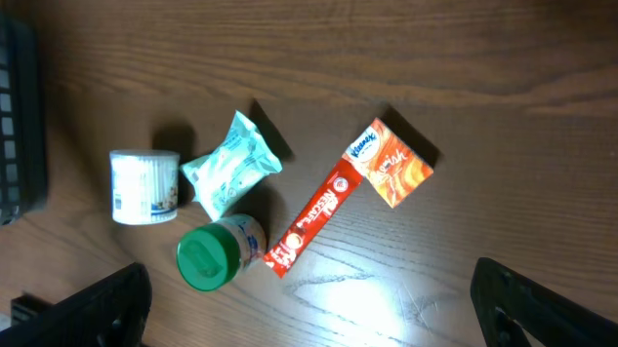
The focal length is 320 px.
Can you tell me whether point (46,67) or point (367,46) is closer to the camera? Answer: Point (367,46)
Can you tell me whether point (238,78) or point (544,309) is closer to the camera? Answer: Point (544,309)
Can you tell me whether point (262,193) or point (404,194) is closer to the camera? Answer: Point (404,194)
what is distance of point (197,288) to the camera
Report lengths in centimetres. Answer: 32.5 centimeters
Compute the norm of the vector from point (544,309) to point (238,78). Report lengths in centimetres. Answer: 37.3 centimeters
